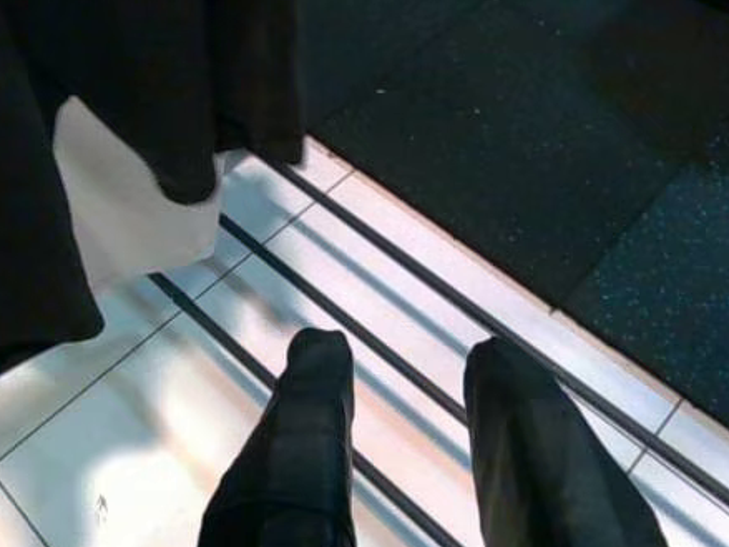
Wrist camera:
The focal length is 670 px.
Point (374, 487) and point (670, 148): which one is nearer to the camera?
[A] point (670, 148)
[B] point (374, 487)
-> B
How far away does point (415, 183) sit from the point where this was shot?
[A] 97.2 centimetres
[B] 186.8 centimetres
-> A
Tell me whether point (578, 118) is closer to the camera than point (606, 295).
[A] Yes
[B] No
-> B
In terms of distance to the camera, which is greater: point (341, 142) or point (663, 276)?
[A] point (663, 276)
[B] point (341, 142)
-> B
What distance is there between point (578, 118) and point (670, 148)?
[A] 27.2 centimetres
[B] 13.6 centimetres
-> B
